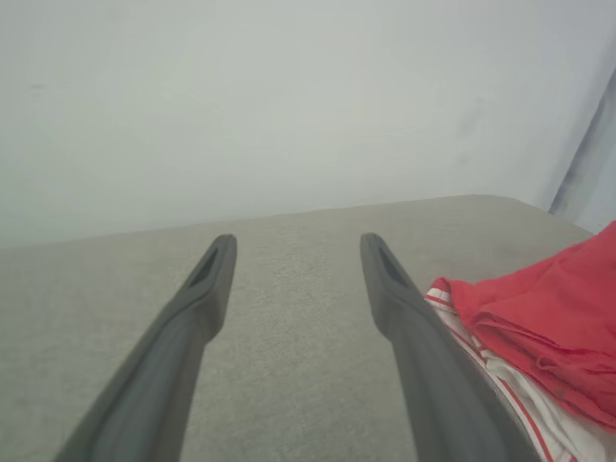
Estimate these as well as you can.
[INFO] 3D distance between the point at (281, 116) and the point at (240, 276) (cm): 35
[INFO] the point at (321, 181) depth from viewpoint (cm): 66
[INFO] measured depth of the point at (389, 22) (cm): 56
[INFO] Euclidean the point at (389, 22)–the point at (259, 190) (cm): 39
